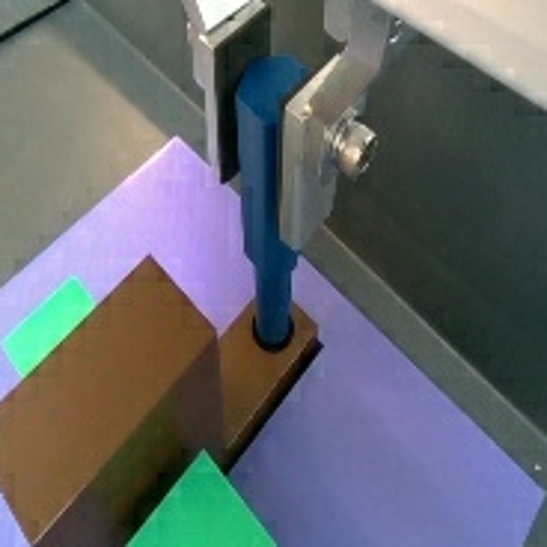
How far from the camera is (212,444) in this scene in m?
0.16

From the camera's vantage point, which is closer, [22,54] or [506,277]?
[506,277]

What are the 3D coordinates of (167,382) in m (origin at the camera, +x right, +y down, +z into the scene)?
(-0.028, 0.022, 0.121)

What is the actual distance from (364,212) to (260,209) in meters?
0.16

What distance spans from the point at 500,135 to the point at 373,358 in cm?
10.5

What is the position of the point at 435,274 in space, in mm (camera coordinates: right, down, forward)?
(95, 1, 279)

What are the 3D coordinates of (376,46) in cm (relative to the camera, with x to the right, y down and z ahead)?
(2.1, -3.6, 9.9)

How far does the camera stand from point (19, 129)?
0.35 meters

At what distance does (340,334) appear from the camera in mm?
222

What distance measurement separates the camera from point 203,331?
0.13m

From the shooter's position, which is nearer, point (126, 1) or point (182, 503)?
point (182, 503)

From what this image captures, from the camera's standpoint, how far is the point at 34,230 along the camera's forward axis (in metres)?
0.31

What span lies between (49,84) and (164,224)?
20.7 centimetres

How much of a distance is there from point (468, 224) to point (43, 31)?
377 millimetres

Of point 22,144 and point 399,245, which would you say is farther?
point 22,144

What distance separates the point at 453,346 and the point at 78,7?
392 mm

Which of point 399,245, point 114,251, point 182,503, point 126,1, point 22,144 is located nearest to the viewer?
point 182,503

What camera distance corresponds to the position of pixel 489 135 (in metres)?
0.24

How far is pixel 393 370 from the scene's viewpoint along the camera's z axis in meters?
0.21

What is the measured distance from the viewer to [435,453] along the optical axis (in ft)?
0.65

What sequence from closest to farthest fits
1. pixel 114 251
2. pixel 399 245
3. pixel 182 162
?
pixel 114 251
pixel 182 162
pixel 399 245

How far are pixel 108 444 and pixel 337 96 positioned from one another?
84 mm

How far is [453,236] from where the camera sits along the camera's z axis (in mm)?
265
